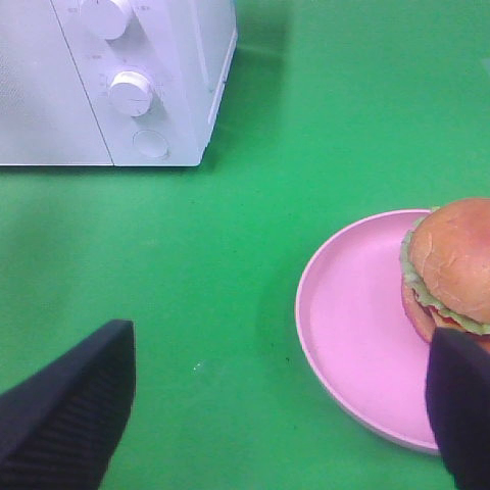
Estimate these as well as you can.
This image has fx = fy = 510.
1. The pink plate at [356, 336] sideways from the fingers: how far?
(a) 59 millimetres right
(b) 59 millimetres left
(a)
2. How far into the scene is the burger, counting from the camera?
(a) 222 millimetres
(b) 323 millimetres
(b)
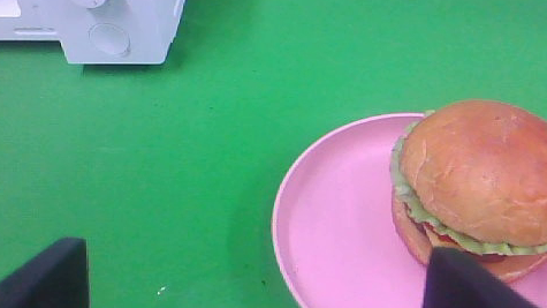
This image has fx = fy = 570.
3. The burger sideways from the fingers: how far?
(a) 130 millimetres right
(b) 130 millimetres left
(a)
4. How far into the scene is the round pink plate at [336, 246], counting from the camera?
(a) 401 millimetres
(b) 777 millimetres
(a)
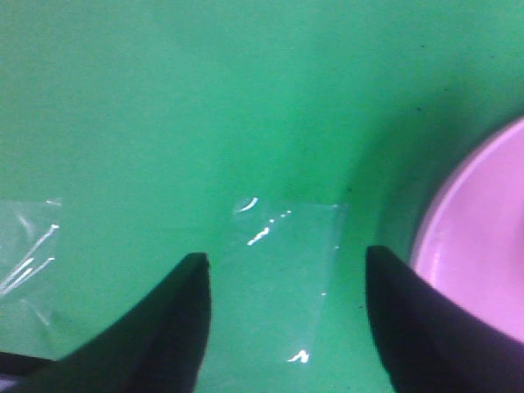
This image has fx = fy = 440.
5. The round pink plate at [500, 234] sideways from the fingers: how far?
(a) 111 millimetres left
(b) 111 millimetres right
(b)
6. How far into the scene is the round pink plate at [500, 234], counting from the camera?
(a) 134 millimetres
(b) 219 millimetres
(b)
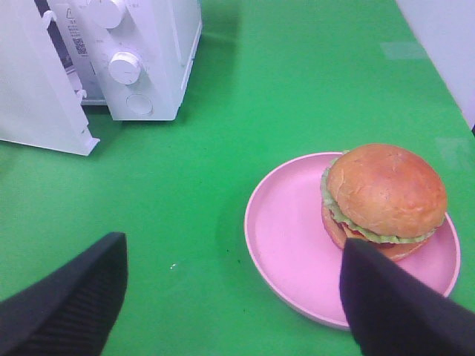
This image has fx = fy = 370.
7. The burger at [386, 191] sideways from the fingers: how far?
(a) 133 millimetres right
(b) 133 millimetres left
(a)
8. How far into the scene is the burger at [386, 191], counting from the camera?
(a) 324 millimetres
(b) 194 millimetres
(a)
